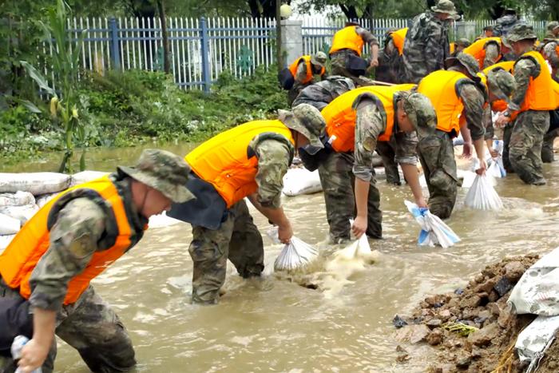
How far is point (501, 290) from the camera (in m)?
4.434
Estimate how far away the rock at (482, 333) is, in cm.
402.7
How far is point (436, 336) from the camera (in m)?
4.246
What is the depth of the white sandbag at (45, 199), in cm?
728.9
